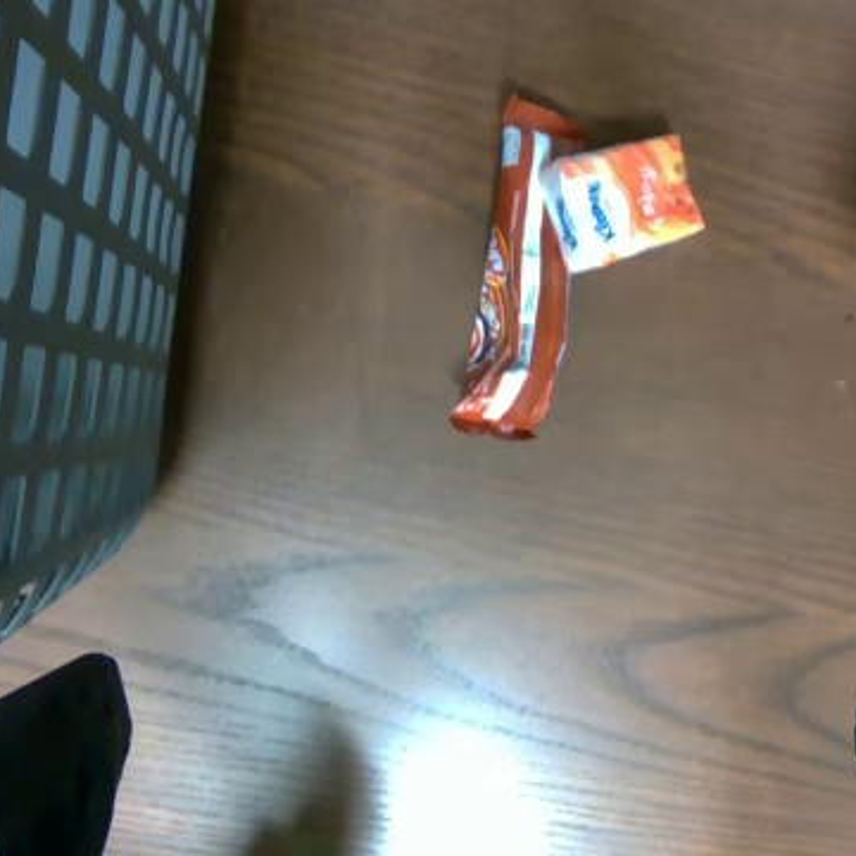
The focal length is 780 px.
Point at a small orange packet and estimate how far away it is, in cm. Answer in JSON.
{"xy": [521, 305], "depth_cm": 37.6}
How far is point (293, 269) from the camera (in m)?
0.40
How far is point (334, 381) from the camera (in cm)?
40.3
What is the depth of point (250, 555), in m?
0.40
